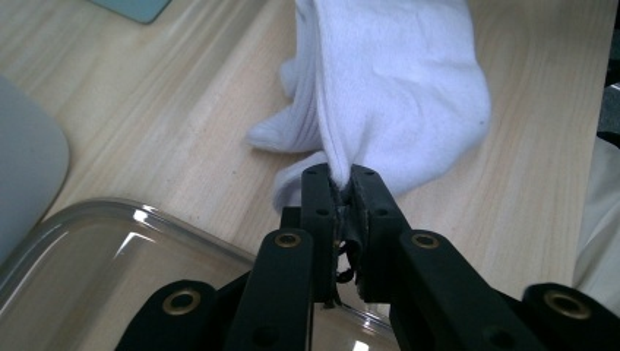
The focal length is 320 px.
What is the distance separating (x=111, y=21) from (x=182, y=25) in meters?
0.037

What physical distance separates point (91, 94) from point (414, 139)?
153 millimetres

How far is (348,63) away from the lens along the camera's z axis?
9.9cm

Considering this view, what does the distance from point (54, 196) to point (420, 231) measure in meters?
0.149

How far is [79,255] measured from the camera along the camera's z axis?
5.15 inches

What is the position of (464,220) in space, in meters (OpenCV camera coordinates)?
(0.073, 0.021, 0.151)

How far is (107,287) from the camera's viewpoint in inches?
5.04

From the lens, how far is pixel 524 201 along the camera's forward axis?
0.514 ft

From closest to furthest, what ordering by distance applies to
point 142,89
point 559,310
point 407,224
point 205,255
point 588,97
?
point 559,310
point 407,224
point 205,255
point 142,89
point 588,97

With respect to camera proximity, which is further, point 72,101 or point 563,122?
point 563,122

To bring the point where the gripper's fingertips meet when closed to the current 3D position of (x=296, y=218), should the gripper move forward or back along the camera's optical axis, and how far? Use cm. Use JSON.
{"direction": "back", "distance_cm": 3.0}

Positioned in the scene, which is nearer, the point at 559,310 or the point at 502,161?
the point at 559,310

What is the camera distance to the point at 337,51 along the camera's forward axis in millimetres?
97

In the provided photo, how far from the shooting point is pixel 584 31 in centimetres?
19.6

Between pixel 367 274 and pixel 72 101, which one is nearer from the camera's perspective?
pixel 367 274

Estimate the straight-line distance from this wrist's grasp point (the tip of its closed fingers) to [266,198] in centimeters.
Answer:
4.3

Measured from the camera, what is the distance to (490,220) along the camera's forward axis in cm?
15.2

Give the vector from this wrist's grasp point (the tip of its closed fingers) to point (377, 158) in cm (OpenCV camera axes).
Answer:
(1.2, -1.3, -1.3)

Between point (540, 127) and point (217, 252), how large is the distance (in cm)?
17.8

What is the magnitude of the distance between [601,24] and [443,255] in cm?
23.4

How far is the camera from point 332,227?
77 mm

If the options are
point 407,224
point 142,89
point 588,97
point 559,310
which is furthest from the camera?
point 588,97

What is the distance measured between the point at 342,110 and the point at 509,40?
156 millimetres

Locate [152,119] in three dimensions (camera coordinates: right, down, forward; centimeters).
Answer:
(-7.6, -2.7, 15.3)

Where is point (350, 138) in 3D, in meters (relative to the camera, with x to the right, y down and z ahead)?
(0.012, -0.011, 0.097)

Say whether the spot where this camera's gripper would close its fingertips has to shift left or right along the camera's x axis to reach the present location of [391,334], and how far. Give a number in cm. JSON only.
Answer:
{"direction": "right", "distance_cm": 2.4}

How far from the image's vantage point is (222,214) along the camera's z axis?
5.58 inches
